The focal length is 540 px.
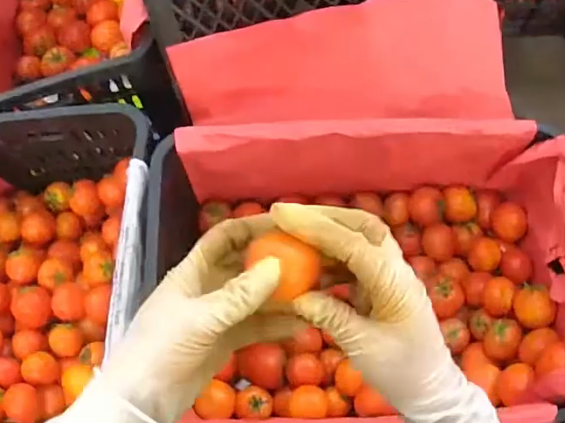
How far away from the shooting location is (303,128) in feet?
1.99

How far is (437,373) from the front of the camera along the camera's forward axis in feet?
1.03

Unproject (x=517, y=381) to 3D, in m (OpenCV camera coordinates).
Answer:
(0.271, 0.187, 0.551)

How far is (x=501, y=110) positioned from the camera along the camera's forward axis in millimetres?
641

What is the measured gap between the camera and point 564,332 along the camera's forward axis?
21.80 inches

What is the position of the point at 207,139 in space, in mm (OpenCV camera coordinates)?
(-84, -81, 599)

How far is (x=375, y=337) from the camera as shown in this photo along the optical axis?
1.007 ft

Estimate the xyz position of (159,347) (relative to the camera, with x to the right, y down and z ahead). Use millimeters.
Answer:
(-65, 72, 276)

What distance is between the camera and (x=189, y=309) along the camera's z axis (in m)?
0.29

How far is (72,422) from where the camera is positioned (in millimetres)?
275

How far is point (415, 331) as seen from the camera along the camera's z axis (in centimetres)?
30.7

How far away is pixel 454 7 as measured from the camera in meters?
0.61
